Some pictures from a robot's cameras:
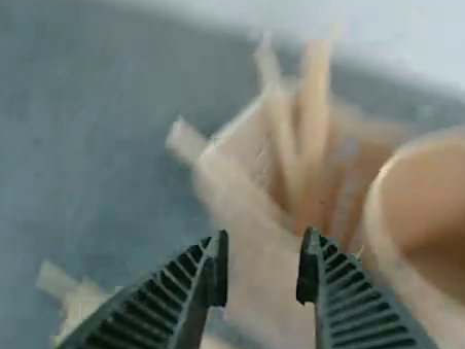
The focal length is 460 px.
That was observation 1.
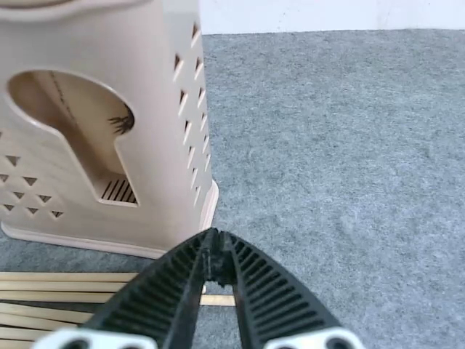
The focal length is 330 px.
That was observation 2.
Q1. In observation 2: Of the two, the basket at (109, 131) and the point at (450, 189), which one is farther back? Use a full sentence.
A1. Of the basket at (109, 131) and the point at (450, 189), the more distant from the viewpoint is the point at (450, 189).

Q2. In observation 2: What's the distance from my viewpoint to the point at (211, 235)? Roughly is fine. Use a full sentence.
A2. The point at (211, 235) is at a depth of 12cm.

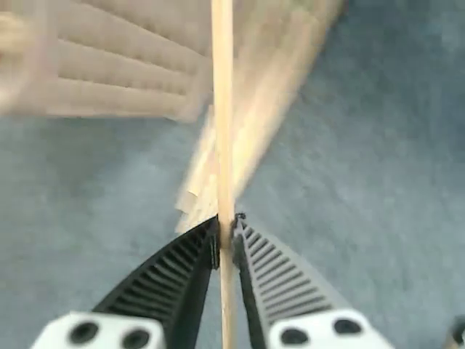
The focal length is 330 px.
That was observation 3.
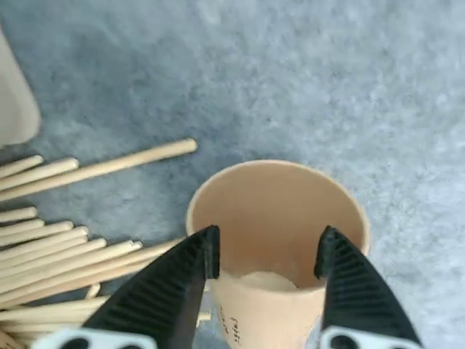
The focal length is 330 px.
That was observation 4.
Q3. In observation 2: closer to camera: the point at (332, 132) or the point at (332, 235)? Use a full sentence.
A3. Of the point at (332, 235) and the point at (332, 132), the one nearer the lens is the point at (332, 235).

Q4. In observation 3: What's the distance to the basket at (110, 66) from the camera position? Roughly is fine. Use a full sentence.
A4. The distance between the lens and the basket at (110, 66) is 16cm.

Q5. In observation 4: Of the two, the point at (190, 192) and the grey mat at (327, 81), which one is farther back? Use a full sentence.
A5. Between the point at (190, 192) and the grey mat at (327, 81), the one lying at greater depth is the point at (190, 192).

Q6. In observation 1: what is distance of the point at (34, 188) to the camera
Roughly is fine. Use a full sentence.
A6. Measured from the camera, the point at (34, 188) is 38cm away.

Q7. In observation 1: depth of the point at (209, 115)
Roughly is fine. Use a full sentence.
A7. In camera coordinates, the point at (209, 115) has a depth of 43cm.

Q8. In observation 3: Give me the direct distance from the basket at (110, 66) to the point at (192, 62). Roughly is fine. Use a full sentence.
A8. The vector from the basket at (110, 66) to the point at (192, 62) has a length of 9cm.

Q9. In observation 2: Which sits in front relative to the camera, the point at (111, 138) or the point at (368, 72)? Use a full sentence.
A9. Of the point at (368, 72) and the point at (111, 138), the one nearer the lens is the point at (111, 138).

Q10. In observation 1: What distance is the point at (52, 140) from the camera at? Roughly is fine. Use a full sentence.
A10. Seen from the camera, the point at (52, 140) lies at a depth of 41cm.

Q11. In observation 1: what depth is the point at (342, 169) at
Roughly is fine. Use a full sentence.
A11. The distance from the camera to the point at (342, 169) comes out to 23cm.

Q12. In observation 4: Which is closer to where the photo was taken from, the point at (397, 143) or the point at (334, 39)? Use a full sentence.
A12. The nearer to the camera, of the point at (397, 143) and the point at (334, 39), is the point at (334, 39).

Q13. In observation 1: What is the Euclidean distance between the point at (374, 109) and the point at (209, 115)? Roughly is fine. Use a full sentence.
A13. The straight-line distance between the point at (374, 109) and the point at (209, 115) is 15cm.

